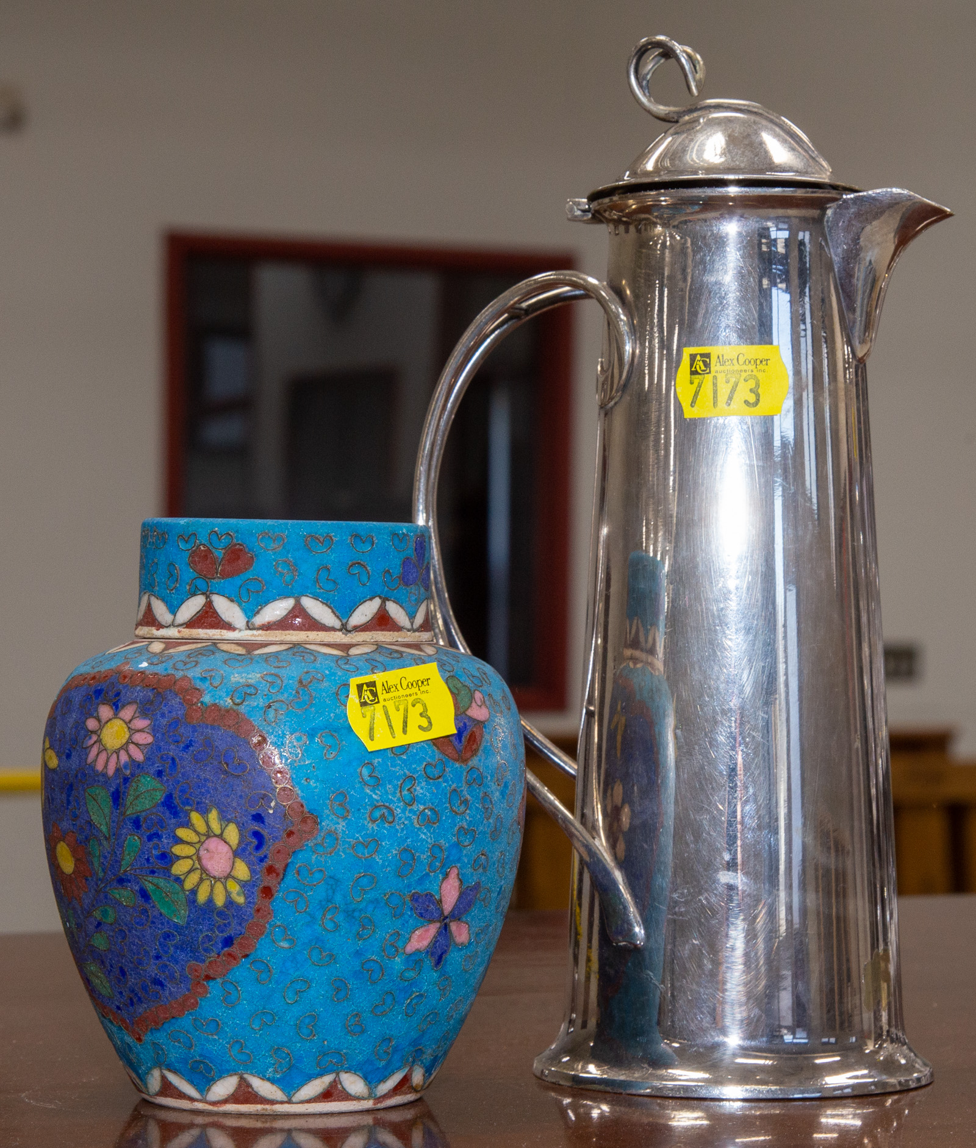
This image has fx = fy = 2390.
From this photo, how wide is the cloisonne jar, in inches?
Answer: Approx. 4.6 inches.
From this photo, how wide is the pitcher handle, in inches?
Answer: Approx. 2.5 inches.
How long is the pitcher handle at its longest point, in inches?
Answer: Approx. 7.1 inches.
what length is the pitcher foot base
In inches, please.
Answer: Approx. 4.1 inches.
